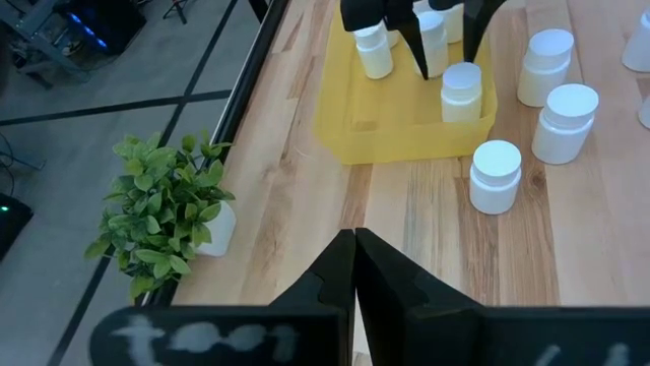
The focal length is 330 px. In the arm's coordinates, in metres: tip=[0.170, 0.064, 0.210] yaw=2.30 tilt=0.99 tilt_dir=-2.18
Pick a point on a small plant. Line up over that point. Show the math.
Small plant: at (168, 193)
Going straight down, the gripper lands at: (425, 346)
Offset right in the picture ≈ -0.211 m
Offset up in the picture ≈ 0.128 m
Picture right, in the arm's axes = (cos(yaw), sin(yaw)) = (cos(2.30), sin(2.30)) = (-0.666, 0.746)
Picture up, in the arm's axes = (-sin(yaw), cos(yaw)) = (-0.746, -0.666)
Move = offset right × picture right + offset up × picture up = -0.211 × (-0.666, 0.746) + 0.128 × (-0.746, -0.666) = (0.045, -0.243) m
Target = tip + move = (0.170, 0.064) + (0.045, -0.243) = (0.215, -0.179) m
Distance to move = √(0.045² + (-0.243)²) = 0.247 m
Lined up before the move (within 0.02 m)? 0.247 ≥ 0.02, so no
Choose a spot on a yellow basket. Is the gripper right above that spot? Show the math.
Yellow basket: at (396, 98)
Going straight down, the gripper lands at: (425, 346)
Offset right in the picture ≈ 0.013 m (measured in the arm's xy plane; from this camera angle, the point appears left of the landing spot)
Offset up in the picture ≈ 0.293 m
Picture right, in the arm's axes = (cos(yaw), sin(yaw)) = (cos(2.30), sin(2.30)) = (-0.666, 0.746)
Picture up, in the arm's axes = (-sin(yaw), cos(yaw)) = (-0.746, -0.666)
Move = offset right × picture right + offset up × picture up = 0.013 × (-0.666, 0.746) + 0.293 × (-0.746, -0.666) = (-0.227, -0.185) m
Target = tip + move = (0.170, 0.064) + (-0.227, -0.185) = (-0.057, -0.121) m
Distance to move = √((-0.227)² + (-0.185)²) = 0.293 m
Lined up (within 0.02 m)? 0.293 ≥ 0.02, so no
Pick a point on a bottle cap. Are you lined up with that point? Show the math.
Bottle cap: at (546, 56)
Going straight down, the gripper lands at: (425, 346)
Offset right in the picture ≈ 0.157 m
Offset up in the picture ≈ 0.223 m
Picture right, in the arm's axes = (cos(yaw), sin(yaw)) = (cos(2.30), sin(2.30)) = (-0.666, 0.746)
Picture up, in the arm's axes = (-sin(yaw), cos(yaw)) = (-0.746, -0.666)
Move = offset right × picture right + offset up × picture up = 0.157 × (-0.666, 0.746) + 0.223 × (-0.746, -0.666) = (-0.271, -0.031) m
Target = tip + move = (0.170, 0.064) + (-0.271, -0.031) = (-0.101, 0.033) m
Distance to move = √((-0.271)² + (-0.031)²) = 0.273 m
Lined up (within 0.02 m)? 0.273 ≥ 0.02, so no
